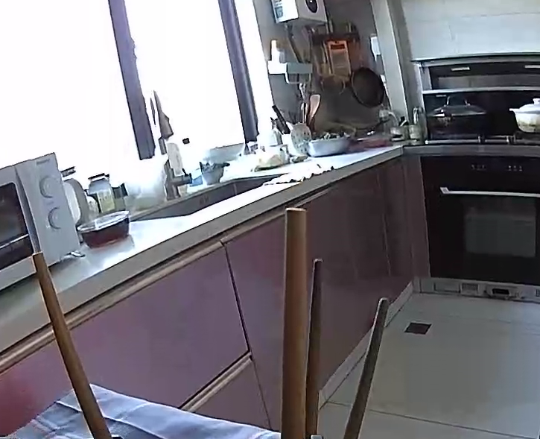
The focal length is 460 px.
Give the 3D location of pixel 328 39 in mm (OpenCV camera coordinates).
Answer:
(336, -1115, 2633)

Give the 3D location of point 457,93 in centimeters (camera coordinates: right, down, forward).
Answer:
(99.8, -74.4, 231.8)

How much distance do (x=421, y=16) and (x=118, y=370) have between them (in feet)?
8.377

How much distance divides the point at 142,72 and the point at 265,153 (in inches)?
25.89

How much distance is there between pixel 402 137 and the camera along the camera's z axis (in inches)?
97.34

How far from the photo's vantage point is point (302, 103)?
2402 mm

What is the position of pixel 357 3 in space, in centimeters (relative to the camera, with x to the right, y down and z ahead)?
(51.0, -139.0, 261.8)

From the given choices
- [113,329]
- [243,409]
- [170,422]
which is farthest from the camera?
[243,409]

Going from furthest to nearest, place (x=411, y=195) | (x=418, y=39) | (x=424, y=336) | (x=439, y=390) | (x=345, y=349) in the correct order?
1. (x=418, y=39)
2. (x=411, y=195)
3. (x=424, y=336)
4. (x=345, y=349)
5. (x=439, y=390)

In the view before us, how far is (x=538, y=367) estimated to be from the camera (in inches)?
58.87

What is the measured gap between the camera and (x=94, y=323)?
0.799 metres

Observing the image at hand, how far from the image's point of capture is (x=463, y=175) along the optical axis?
207.7 cm

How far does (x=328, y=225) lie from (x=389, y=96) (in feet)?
4.719

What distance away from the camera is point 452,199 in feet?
7.028

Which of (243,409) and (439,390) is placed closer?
(243,409)

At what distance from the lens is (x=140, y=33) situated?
182.8 centimetres

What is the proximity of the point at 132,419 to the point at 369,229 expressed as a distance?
1.560m

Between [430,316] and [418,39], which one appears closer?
[430,316]

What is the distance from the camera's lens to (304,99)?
2409 mm

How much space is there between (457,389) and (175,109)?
1650mm

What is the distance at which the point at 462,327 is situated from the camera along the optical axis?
1926 mm

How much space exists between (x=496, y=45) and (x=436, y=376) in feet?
6.182

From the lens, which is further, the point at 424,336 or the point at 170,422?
the point at 424,336
